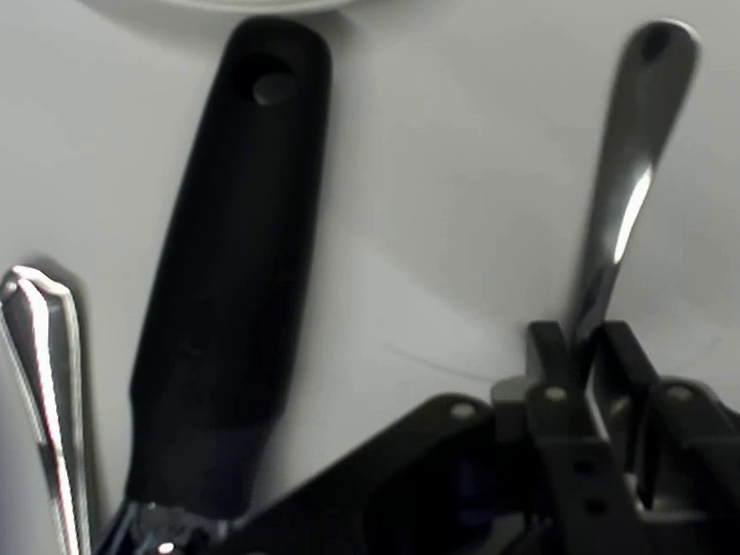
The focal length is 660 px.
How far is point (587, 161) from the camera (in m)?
0.170
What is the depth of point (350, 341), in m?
0.175
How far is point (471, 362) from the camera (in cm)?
17.7
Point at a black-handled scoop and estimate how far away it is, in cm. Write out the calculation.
Pixel: (224, 311)
Endpoints: (181, 507), (290, 22)
Size in the image = √((290 − 181)² + (507 − 22)²) = 497 px
Actual size ≈ 11.4 cm
Distance from the camera = focal length × actual size / size in the image = 660 × 11.4 / 497 = 15.1 cm
